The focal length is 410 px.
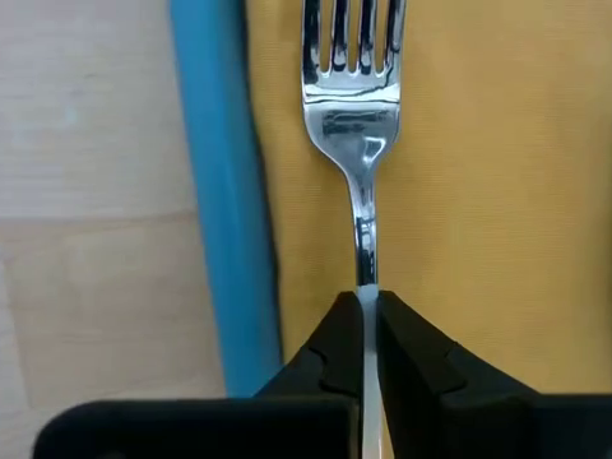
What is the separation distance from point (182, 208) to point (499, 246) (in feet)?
0.323

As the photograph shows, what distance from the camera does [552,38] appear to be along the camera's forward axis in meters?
0.127

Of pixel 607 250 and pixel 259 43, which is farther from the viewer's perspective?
pixel 607 250

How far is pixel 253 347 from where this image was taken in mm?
115

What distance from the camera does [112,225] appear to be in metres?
0.119

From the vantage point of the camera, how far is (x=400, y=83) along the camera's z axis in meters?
0.122

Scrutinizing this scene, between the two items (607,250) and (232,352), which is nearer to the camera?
(232,352)

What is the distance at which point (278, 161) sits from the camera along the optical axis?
118 mm

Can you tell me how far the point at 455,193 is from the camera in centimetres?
12.7

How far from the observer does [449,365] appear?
65 mm

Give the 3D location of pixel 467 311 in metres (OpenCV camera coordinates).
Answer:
(0.052, 0.026, 0.129)

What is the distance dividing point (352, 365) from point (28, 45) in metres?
0.118

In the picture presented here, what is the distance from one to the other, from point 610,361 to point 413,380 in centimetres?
11.6

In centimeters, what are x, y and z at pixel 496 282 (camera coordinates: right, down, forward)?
(6.2, 1.7, 13.0)

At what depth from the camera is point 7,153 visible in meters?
0.114

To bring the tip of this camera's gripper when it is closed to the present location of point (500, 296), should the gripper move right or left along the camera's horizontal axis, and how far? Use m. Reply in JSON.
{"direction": "right", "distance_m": 0.048}

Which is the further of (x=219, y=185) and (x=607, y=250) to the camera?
(x=607, y=250)

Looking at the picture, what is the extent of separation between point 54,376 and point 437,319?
0.375 ft

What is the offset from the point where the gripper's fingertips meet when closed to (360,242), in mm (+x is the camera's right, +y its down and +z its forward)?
(0, -17, 1)

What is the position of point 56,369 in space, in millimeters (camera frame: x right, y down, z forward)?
(-71, 40, 119)

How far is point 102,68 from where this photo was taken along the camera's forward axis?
0.116 meters

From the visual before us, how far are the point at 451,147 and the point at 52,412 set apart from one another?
0.141m

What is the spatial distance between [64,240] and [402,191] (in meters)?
0.098

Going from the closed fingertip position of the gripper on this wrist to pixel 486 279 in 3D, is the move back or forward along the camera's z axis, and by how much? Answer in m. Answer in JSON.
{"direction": "forward", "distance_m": 0.021}

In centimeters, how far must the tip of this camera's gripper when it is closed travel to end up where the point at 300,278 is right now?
2.1
